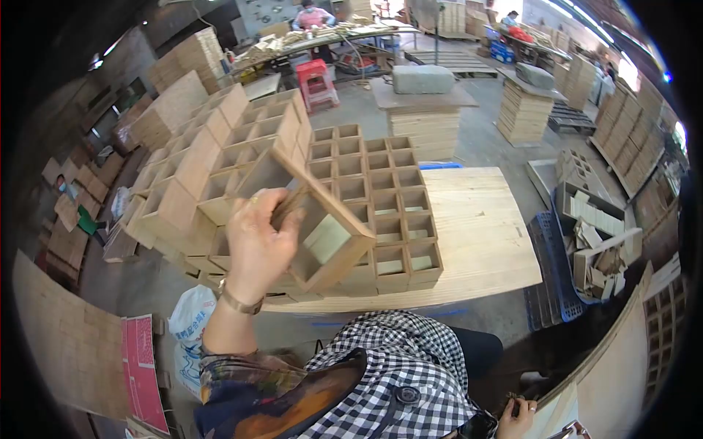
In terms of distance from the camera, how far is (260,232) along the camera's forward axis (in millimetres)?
204

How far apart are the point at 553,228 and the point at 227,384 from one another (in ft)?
4.195

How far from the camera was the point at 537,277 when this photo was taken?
0.614 metres

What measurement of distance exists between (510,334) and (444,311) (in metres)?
0.430

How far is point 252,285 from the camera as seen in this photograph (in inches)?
8.37

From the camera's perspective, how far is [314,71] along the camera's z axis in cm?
180.4

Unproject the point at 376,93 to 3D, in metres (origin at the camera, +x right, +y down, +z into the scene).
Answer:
(0.140, -0.716, 1.076)

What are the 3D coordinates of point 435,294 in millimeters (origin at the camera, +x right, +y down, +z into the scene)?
(274, 229, 676)

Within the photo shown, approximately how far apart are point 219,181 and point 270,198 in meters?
0.323

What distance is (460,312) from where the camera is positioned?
3.295 ft

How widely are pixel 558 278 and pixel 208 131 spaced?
1.407m

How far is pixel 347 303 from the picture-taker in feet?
2.293

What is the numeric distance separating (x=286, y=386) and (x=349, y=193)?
0.543 meters

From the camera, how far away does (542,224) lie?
0.823 meters

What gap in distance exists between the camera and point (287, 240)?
0.223 metres

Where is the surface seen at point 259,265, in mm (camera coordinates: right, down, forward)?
(-91, 41, 209)

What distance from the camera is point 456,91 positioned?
103.6 cm

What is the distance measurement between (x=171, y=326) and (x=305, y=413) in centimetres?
128.8
